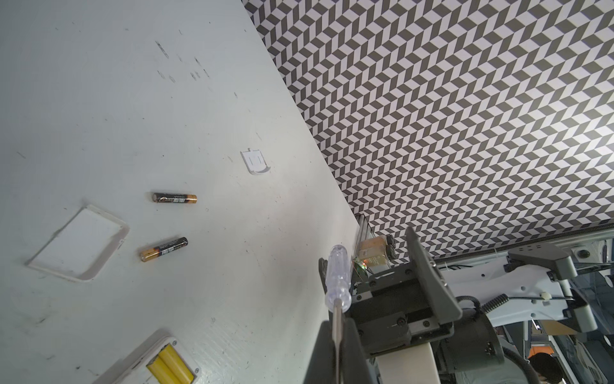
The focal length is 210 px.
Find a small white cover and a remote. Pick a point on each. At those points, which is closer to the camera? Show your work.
Small white cover: at (255, 161), depth ≈ 39.4 cm
Remote: at (139, 366), depth ≈ 19.1 cm
Compare the depths: 19.1 < 39.4
Closer: remote
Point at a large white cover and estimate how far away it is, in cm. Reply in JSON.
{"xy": [78, 243], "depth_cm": 18.2}
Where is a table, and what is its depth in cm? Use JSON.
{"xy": [100, 100], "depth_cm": 22.4}
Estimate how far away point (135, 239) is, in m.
0.21
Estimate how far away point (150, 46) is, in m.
0.29
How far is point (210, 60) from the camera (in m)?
0.37
